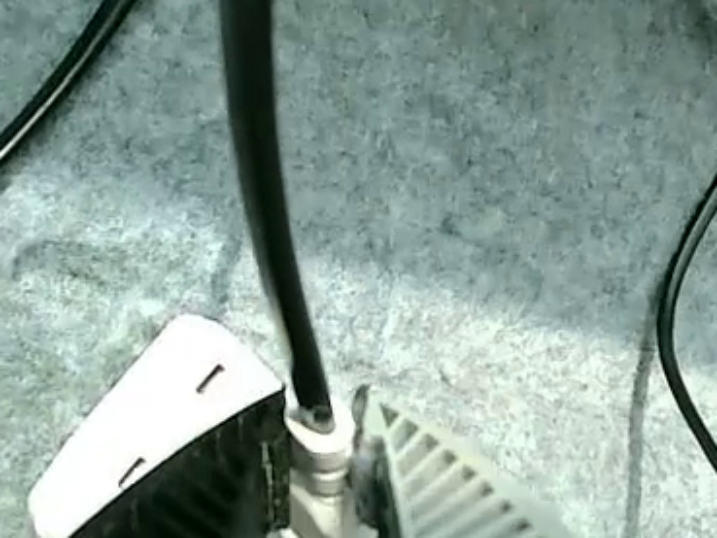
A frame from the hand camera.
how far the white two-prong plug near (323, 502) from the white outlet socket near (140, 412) About 54mm apart.
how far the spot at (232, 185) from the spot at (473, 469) About 99mm apart.
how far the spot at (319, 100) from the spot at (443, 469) About 109mm apart.
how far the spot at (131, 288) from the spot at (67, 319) About 14mm apart.
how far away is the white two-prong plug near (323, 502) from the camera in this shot I'd say 121mm.
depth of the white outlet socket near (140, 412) It's 162mm away.
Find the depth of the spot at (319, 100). Depth: 192mm.
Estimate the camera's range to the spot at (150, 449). 158mm.
